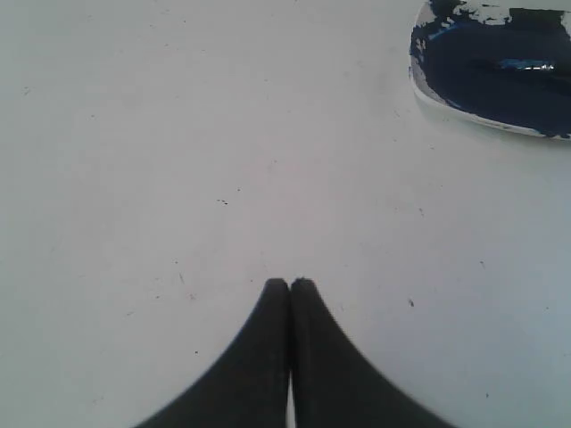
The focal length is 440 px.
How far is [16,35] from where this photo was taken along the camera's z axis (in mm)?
450

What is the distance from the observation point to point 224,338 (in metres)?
0.241

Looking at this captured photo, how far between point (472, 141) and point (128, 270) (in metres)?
0.279

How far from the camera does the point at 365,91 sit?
0.398 m

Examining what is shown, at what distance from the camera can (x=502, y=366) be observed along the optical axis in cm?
22.9

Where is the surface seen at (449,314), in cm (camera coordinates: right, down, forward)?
(9.4, 6.8, 25.1)

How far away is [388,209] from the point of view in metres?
0.308

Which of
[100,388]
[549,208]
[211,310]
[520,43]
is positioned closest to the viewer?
[100,388]

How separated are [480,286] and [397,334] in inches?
2.48

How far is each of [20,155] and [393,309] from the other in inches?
11.92

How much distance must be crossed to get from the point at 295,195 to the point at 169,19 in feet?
0.887

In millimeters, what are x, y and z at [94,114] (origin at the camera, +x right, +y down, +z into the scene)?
(-163, -68, 379)

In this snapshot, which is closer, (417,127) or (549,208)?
(549,208)

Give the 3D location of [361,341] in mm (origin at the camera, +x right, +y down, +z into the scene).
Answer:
(42, 80, 239)

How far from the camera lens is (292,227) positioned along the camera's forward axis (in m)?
0.297

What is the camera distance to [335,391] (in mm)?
68

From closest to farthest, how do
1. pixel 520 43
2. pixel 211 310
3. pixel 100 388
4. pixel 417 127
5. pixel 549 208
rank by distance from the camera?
pixel 100 388, pixel 211 310, pixel 549 208, pixel 417 127, pixel 520 43

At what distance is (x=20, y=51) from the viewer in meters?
0.434

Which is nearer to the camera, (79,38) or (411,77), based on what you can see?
(411,77)

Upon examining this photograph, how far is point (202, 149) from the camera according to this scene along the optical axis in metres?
0.352

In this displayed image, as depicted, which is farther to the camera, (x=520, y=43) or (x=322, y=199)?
(x=520, y=43)

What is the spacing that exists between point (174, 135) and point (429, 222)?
21.1cm

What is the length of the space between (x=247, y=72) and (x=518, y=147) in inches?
9.54
